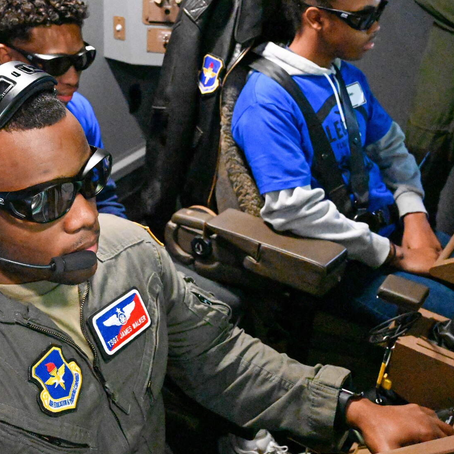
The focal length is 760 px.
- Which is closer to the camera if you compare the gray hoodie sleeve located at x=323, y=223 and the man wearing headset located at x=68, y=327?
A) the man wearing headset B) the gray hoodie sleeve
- A) the man wearing headset
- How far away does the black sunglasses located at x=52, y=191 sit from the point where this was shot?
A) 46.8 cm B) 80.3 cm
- B) 80.3 cm
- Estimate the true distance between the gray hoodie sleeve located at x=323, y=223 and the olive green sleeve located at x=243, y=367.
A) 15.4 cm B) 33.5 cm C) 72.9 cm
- B) 33.5 cm
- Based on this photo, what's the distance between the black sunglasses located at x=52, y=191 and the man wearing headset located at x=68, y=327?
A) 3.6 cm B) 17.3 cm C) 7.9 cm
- B) 17.3 cm
